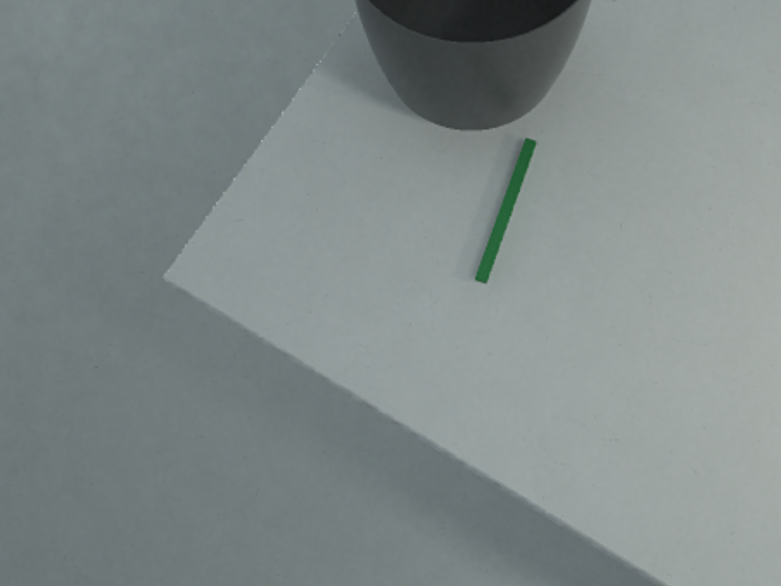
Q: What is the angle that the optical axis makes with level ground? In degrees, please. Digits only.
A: 72
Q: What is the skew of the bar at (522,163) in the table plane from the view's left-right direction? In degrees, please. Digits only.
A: 69
